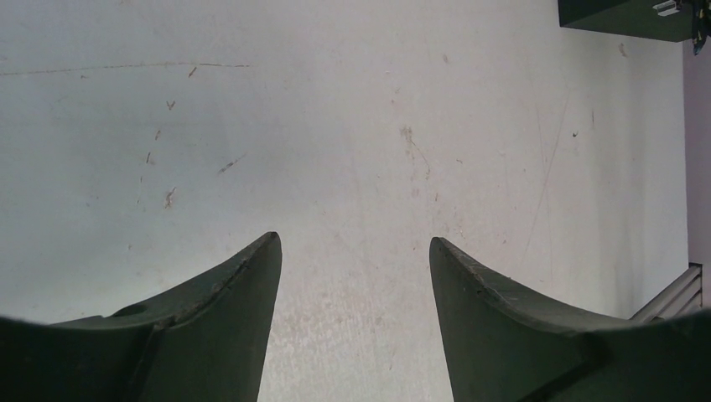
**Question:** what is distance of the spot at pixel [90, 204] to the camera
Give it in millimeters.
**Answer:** The depth is 151 mm.

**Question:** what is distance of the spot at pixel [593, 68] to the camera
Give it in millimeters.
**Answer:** The depth is 403 mm.

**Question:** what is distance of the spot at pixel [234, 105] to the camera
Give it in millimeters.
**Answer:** The depth is 183 mm.

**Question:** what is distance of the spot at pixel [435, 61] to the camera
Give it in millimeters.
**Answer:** The depth is 263 mm.

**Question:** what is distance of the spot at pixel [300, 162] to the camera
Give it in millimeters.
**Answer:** The depth is 205 mm.

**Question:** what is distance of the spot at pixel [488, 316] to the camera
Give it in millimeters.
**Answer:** The depth is 82 mm.

